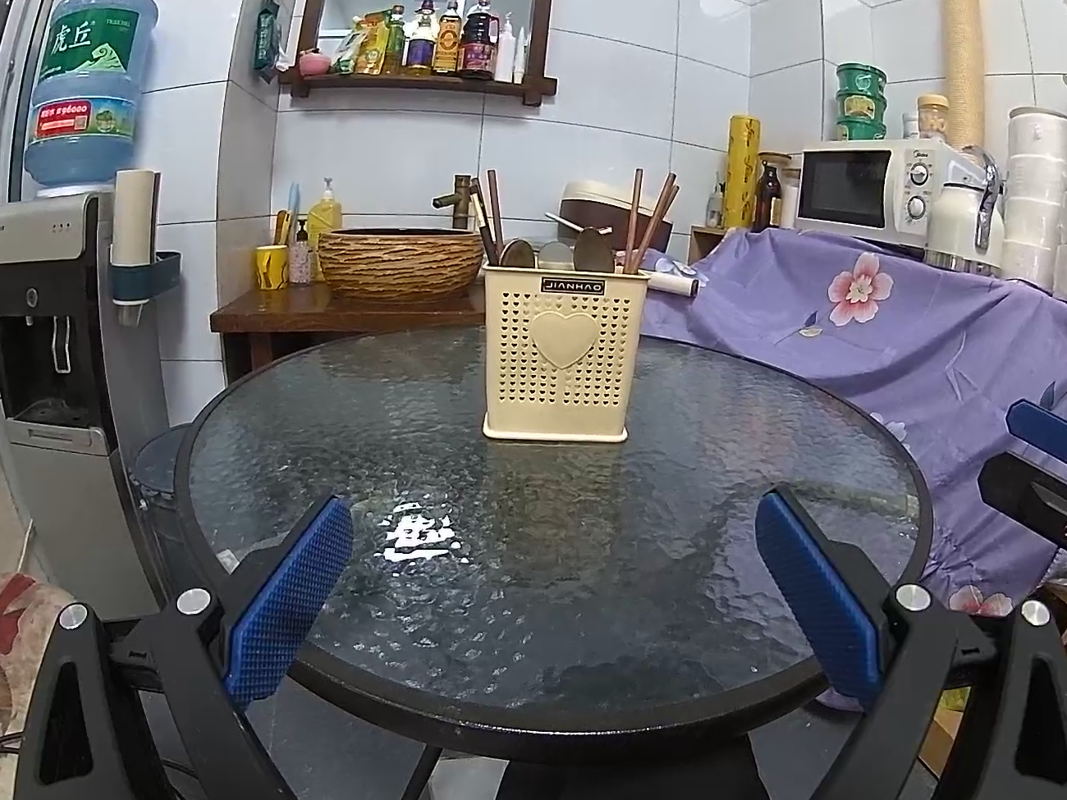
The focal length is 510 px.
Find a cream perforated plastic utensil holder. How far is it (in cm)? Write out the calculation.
Pixel: (563, 332)
Endpoints: (486, 352), (635, 360)
Apparent span = √((635 - 486)² + (360 - 352)²) = 149 px
True span ≈ 13.1 cm
Depth = focal length × true span / apparent span = 510 × 13.1 / 149 = 44.8 cm
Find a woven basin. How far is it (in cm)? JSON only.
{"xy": [381, 266], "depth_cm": 94.9}
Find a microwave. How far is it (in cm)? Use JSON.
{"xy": [873, 191], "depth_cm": 95.6}
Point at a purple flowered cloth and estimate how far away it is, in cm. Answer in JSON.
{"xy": [932, 350], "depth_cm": 68.6}
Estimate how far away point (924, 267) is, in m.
0.754
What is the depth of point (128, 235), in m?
0.616
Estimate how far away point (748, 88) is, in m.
1.496
